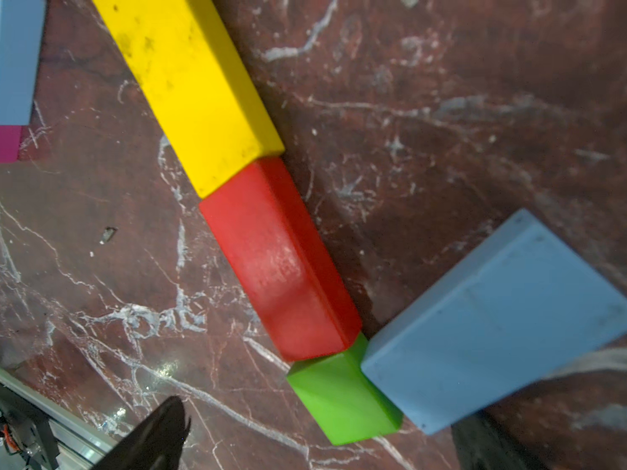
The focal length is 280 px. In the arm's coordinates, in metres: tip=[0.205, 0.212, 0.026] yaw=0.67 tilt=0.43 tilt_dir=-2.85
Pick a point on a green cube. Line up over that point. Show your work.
Green cube: pixel (349, 407)
Where the gripper would land: (323, 398)
Offset right in the image ≈ 0.009 m
Offset up in the image ≈ 0.000 m
Image right, in the arm's axes = (cos(yaw), sin(yaw)) = (cos(0.67), sin(0.67)) = (0.784, 0.621)
Image up, in the arm's axes = (-sin(yaw), cos(yaw)) = (-0.621, 0.784)
Move = offset right × image right + offset up × image up = 0.009 × (0.784, 0.621) + 0.000 × (-0.621, 0.784) = (0.007, 0.006) m
Goal = tip + move = (0.205, 0.212) + (0.007, 0.006) = (0.212, 0.218) m
Length of the move = √(0.007² + 0.006²) = 0.009 m
Lined up to begin with (within 0.02 m)? 0.009 < 0.02, so yes
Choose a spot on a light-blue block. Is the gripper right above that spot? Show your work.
Light-blue block: pixel (521, 309)
Where the gripper would land: (323, 398)
Offset right in the image ≈ 0.049 m
Offset up in the image ≈ 0.044 m
Image right, in the arm's axes = (cos(yaw), sin(yaw)) = (cos(0.67), sin(0.67)) = (0.784, 0.621)
Image up, in the arm's axes = (-sin(yaw), cos(yaw)) = (-0.621, 0.784)
Move = offset right × image right + offset up × image up = 0.049 × (0.784, 0.621) + 0.044 × (-0.621, 0.784) = (0.011, 0.065) m
Goal = tip + move = (0.205, 0.212) + (0.011, 0.065) = (0.216, 0.277) m
Length of the move = √(0.011² + 0.065²) = 0.066 m
Lined up (within 0.02 m)? 0.066 ≥ 0.02, so no
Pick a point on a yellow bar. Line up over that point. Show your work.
Yellow bar: pixel (175, 44)
Where the gripper would land: (323, 398)
Offset right in the image ≈ -0.045 m
Offset up in the image ≈ 0.103 m
Image right, in the arm's axes = (cos(yaw), sin(yaw)) = (cos(0.67), sin(0.67)) = (0.784, 0.621)
Image up, in the arm's axes = (-sin(yaw), cos(yaw)) = (-0.621, 0.784)
Move = offset right × image right + offset up × image up = -0.045 × (0.784, 0.621) + 0.103 × (-0.621, 0.784) = (-0.099, 0.053) m
Goal = tip + move = (0.205, 0.212) + (-0.099, 0.053) = (0.106, 0.265) m
Length of the move = √((-0.099)² + 0.053²) = 0.112 m
Lined up to begin with (within 0.02 m)? 0.112 ≥ 0.02, so no
